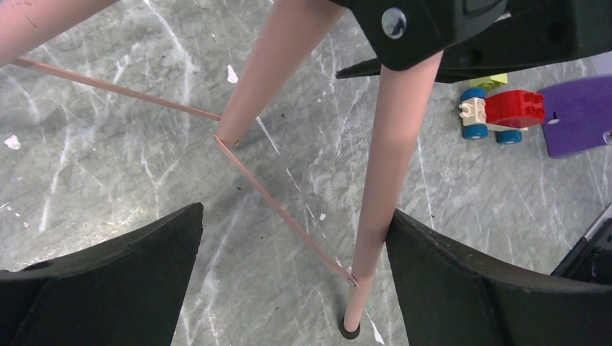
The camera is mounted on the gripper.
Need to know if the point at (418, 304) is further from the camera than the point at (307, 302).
No.
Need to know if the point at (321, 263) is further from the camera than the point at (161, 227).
Yes.
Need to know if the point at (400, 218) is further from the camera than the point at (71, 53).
No.
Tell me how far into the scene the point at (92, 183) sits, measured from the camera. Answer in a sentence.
That's 244 mm.
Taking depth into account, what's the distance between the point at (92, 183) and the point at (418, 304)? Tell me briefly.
About 252 mm.
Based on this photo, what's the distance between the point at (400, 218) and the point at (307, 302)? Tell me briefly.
Somewhere around 206 mm.
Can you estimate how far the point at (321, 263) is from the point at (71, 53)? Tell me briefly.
Estimated: 284 mm.
